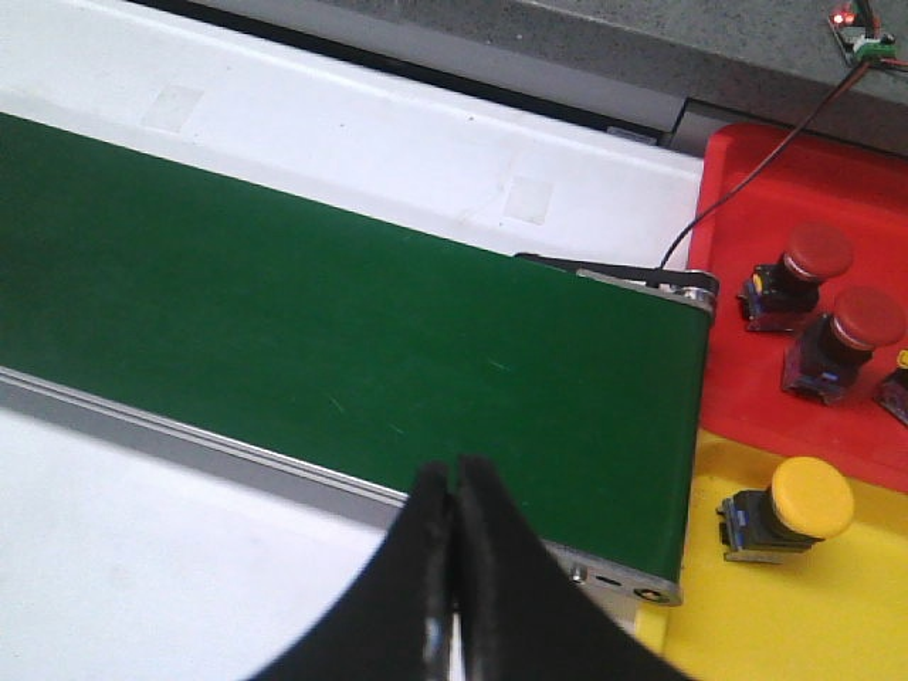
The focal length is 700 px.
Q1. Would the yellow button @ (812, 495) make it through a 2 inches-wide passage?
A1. yes

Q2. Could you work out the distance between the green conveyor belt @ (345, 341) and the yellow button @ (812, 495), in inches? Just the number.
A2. 9

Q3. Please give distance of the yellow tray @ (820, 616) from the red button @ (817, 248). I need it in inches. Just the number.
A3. 8

